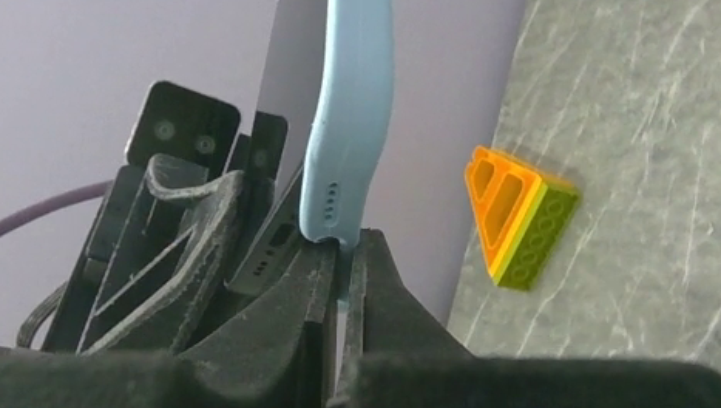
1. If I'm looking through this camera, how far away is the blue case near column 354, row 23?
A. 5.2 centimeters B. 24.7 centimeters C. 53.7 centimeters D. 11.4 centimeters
D. 11.4 centimeters
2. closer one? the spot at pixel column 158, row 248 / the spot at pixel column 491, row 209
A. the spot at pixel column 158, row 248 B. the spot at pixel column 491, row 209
A. the spot at pixel column 158, row 248
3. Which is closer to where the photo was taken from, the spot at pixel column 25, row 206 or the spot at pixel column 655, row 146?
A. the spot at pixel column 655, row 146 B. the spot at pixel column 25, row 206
A. the spot at pixel column 655, row 146
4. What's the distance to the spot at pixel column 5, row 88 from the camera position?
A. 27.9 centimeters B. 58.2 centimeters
B. 58.2 centimeters
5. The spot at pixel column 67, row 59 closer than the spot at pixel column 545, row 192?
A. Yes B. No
B. No
